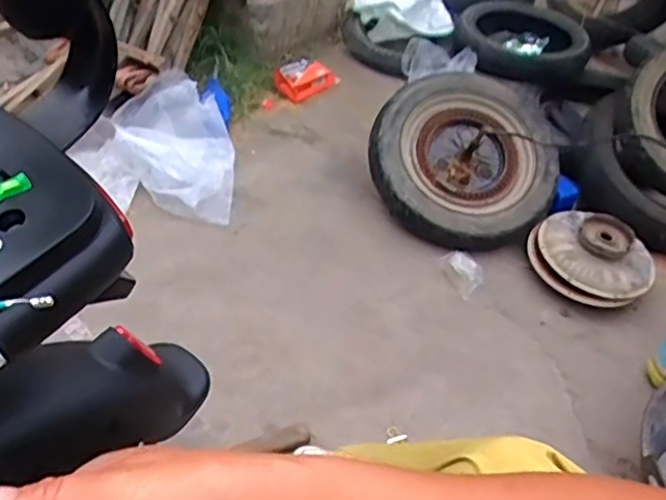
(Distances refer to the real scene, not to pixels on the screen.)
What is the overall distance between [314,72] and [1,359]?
4.270 ft

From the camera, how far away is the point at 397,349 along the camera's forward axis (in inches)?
42.04

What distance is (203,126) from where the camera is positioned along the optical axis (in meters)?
1.375

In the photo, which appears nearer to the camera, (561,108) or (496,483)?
(496,483)

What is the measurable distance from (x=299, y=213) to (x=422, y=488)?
3.243 feet

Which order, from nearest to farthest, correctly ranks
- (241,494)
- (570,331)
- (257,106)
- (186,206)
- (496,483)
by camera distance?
(241,494), (496,483), (570,331), (186,206), (257,106)

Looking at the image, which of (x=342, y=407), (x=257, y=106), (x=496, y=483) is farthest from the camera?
(x=257, y=106)

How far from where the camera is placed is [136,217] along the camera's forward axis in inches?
48.70

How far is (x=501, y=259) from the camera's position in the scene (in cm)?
118.3

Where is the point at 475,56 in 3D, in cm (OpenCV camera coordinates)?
(33.3, -45.2, 152.9)

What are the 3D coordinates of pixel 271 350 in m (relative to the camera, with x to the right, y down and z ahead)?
(-0.098, 0.159, 1.036)

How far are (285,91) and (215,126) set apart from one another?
0.743 feet

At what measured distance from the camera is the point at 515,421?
98.8cm

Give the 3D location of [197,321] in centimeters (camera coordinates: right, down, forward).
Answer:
(-22.5, 11.8, 108.8)

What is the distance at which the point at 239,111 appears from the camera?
1.450 meters

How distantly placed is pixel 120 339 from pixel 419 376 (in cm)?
61.3

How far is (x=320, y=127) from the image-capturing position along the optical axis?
1471 mm

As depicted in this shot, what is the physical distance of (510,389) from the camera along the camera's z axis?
1027 mm

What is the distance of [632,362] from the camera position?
42.48 inches

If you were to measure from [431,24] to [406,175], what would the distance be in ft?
2.204

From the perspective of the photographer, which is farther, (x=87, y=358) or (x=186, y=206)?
(x=186, y=206)

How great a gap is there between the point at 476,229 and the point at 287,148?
450mm

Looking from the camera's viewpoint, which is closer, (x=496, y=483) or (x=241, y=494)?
(x=241, y=494)
